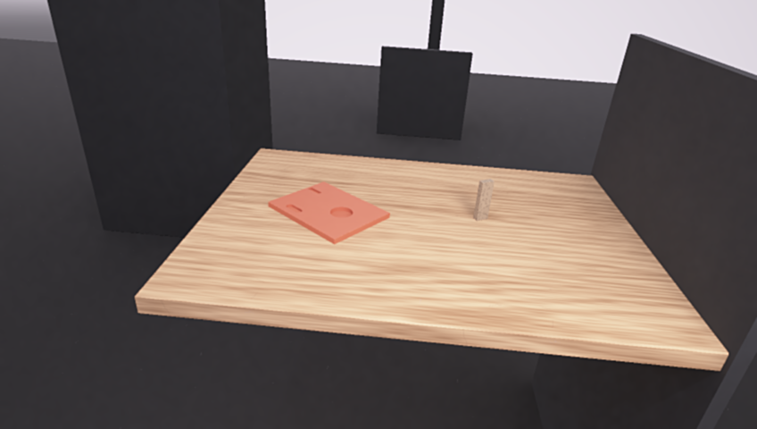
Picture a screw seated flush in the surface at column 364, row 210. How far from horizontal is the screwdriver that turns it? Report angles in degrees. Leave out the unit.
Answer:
90
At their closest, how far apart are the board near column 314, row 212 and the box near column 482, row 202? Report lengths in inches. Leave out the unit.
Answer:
6
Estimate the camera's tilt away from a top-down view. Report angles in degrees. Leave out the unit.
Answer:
62
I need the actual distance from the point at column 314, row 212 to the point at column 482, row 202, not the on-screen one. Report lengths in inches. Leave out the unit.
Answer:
11
